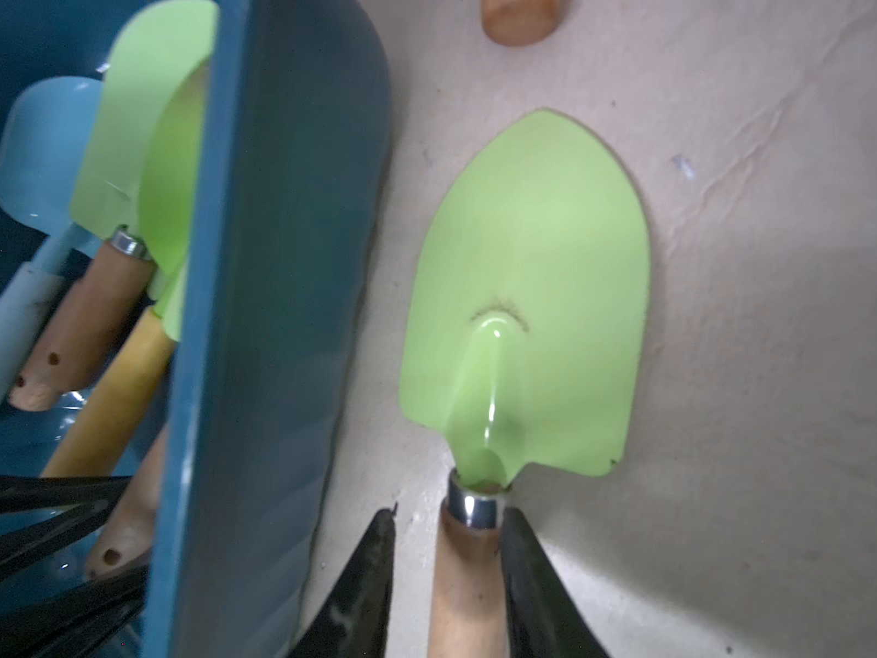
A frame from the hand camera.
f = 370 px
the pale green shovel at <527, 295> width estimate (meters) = 0.070
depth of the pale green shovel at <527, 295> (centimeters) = 10.4
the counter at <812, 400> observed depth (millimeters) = 87
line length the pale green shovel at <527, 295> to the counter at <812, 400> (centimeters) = 7.0
